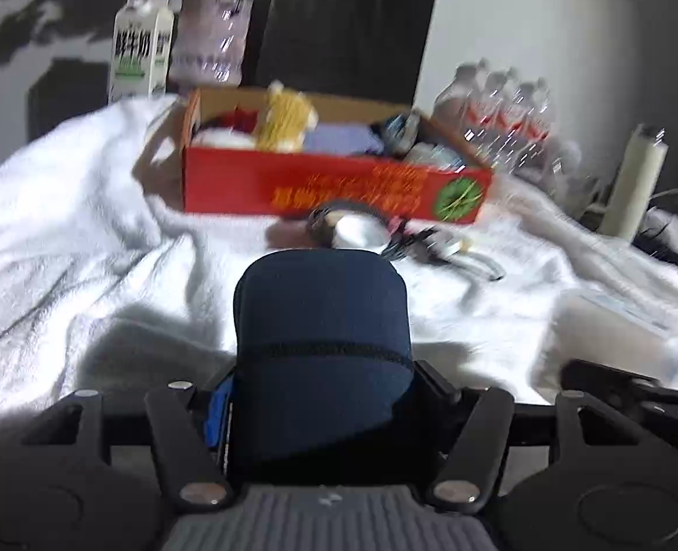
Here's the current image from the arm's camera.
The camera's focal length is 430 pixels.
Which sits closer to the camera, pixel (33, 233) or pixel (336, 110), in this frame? Pixel (33, 233).
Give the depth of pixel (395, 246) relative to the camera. Roughly 35.9 centimetres.
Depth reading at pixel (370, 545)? Roughly 5.0 centimetres.
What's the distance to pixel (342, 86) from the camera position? Roughly 61.9 centimetres.
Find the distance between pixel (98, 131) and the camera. Roughly 39.0 centimetres.
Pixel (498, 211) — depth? Roughly 49.3 centimetres.
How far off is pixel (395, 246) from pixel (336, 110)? Roughly 30.6 centimetres.
